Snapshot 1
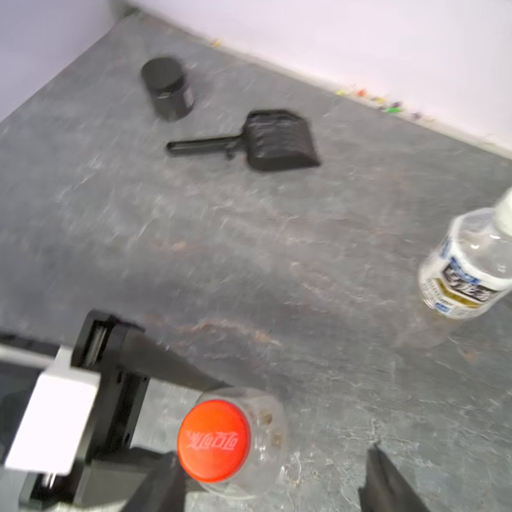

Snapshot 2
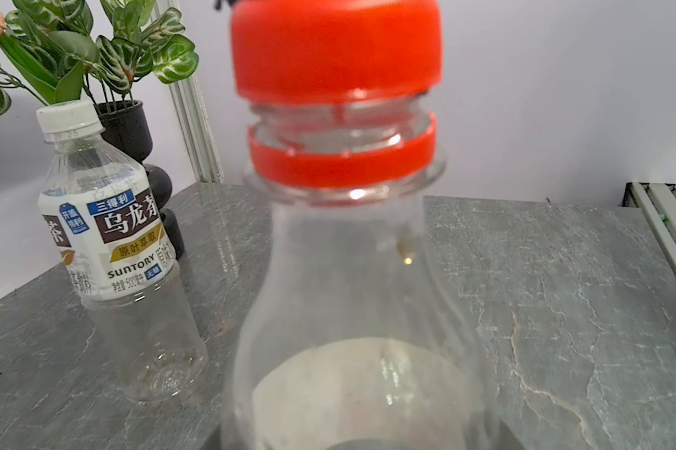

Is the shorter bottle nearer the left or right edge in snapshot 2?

left

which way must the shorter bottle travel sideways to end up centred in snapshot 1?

left

